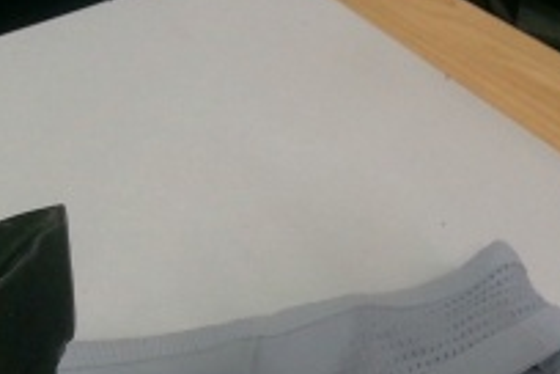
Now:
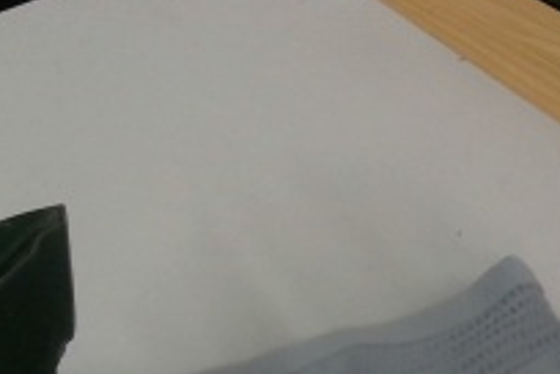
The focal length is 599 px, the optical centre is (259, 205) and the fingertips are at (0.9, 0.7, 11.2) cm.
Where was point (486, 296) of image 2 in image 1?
[477, 273]
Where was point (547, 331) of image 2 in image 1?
[528, 302]
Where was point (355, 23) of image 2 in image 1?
[353, 44]
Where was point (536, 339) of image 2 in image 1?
[518, 307]
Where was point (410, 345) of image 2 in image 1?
[409, 309]
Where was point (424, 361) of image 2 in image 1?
[420, 322]
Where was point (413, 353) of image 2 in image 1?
[411, 315]
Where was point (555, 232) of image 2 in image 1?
[531, 226]
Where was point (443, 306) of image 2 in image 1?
[437, 280]
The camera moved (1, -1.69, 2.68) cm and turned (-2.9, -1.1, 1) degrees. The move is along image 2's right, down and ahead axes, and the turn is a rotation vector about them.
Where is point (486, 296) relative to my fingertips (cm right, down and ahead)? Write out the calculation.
Same point in image 1: (477, 273)
Lens distortion: small
With the camera's turn undone = (477, 273) rotated by (2.9, 1.1, -1) degrees = (490, 239)
Parallax in y = 239 - 296 = -57 px
Pixels from centre = 239 - 205 = 34 px
Depth = (focal length * move down - pixels from centre * move ahead) / parallax = (599 * (-1.69) - 34 * 2.68) / (-57) = (-1012.31 - 91.12) / (-57) = -1103.43 / (-57) = 19.4 cm
Right of the camera = (x - centre x) * depth / focal length = (486 - 259) * 19.4 / 599 = 7.4 cm
Down from the camera = (y - centre y) * depth / focal length = (296 - 205) * 19.4 / 599 = 2.9 cm
Offset = (right, down, depth) - fingertips = (7.4, 2.9, 19.4) - (0.9, 0.7, 11.2) = (6.5, 2.2, 8.2) cm
Would the fingertips close on that exact spot? no
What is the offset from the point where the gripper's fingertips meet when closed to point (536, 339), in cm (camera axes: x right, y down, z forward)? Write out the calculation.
Same point in image 1: (518, 307)
Lens distortion: small
With the camera's turn undone = (518, 307) rotated by (2.9, 1.1, -1) degrees = (531, 272)
Parallax in y = 272 - 339 = -67 px
Pixels from centre = 272 - 205 = 67 px
Depth = (focal length * move down - pixels from centre * move ahead) / parallax = (599 * (-1.69) - 67 * 2.68) / (-67) = (-1012.31 - 179.56) / (-67) = -1191.87 / (-67) = 17.8 cm
Right of the camera = (x - centre x) * depth / focal length = (536 - 259) * 17.8 / 599 = 8.2 cm
Down from the camera = (y - centre y) * depth / focal length = (339 - 205) * 17.8 / 599 = 4.0 cm
Offset = (right, down, depth) - fingertips = (8.2, 4.0, 17.8) - (0.9, 0.7, 11.2) = (7.3, 3.3, 6.6) cm
Would the fingertips close on that exact spot? no
